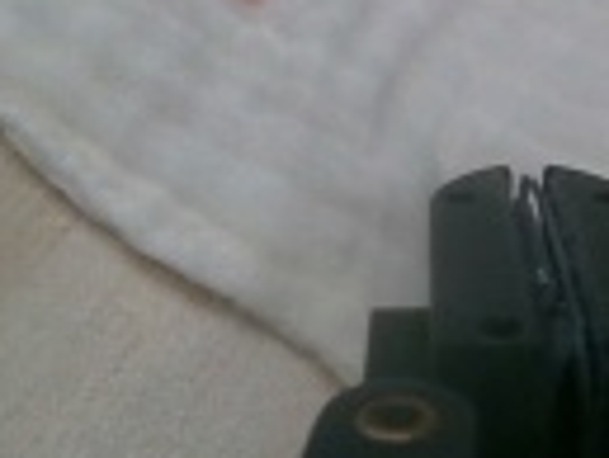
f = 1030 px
Which is the closer of the two, pixel [498, 25] or pixel [597, 436]?
A: pixel [498, 25] B: pixel [597, 436]
B
Give me the depth of pixel [380, 262].
A: 54.1 centimetres B: 5.5 centimetres C: 11.8 centimetres D: 25.2 centimetres
C
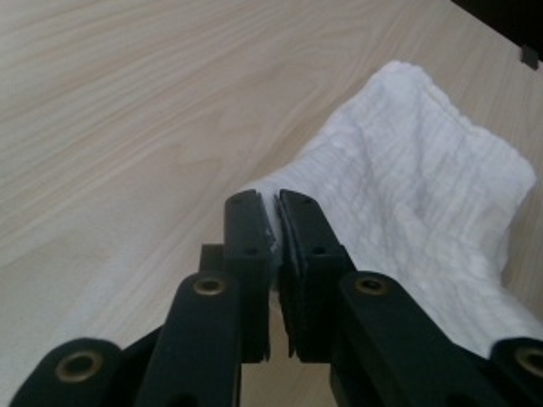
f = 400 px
Which is the closer of the two, pixel [425, 224] or pixel [193, 253]?
A: pixel [425, 224] B: pixel [193, 253]
B
Give me the depth of pixel [206, 42].
A: 8.9 centimetres B: 26.2 centimetres C: 12.8 centimetres D: 18.3 centimetres
B
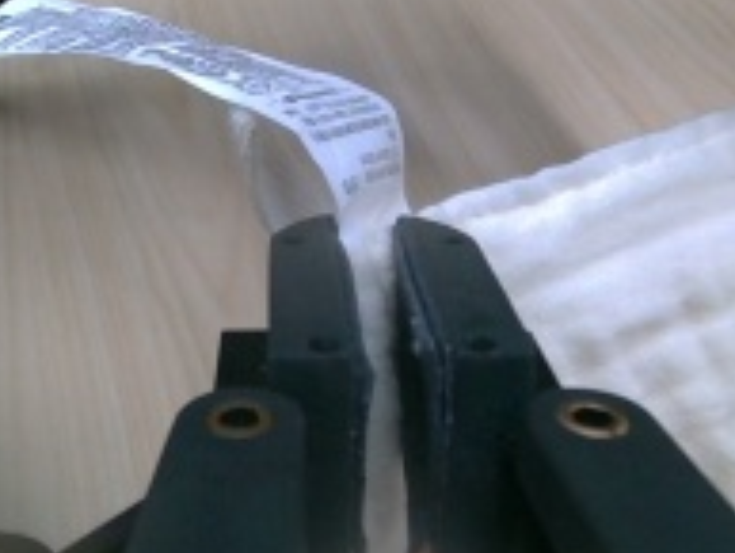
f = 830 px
Which is the closer of the two, pixel [51, 135] or pixel [580, 413]?
A: pixel [580, 413] B: pixel [51, 135]
A
Give me the depth of pixel [687, 9].
A: 223.0 centimetres B: 52.7 centimetres C: 108.4 centimetres D: 25.6 centimetres
D
